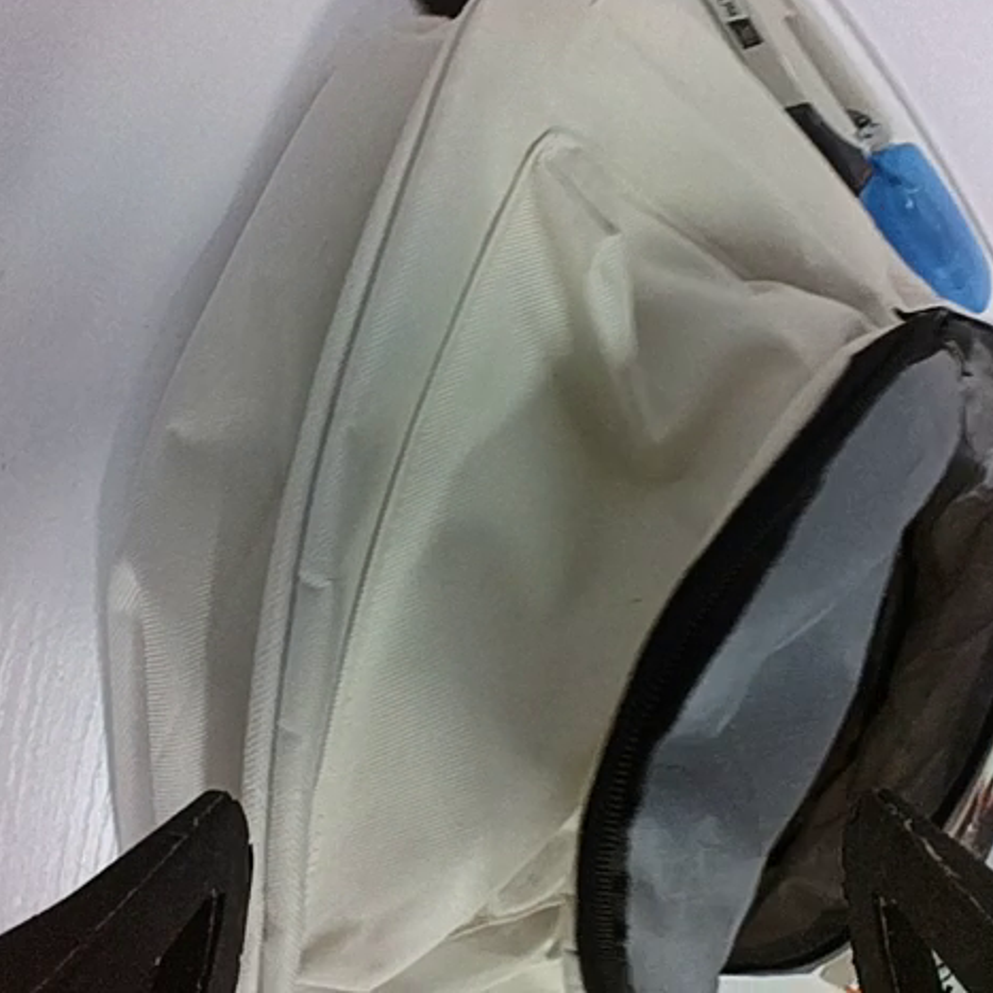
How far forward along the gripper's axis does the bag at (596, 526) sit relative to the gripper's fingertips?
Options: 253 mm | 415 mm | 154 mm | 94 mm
94 mm
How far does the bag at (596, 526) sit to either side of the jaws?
Right 10 mm.
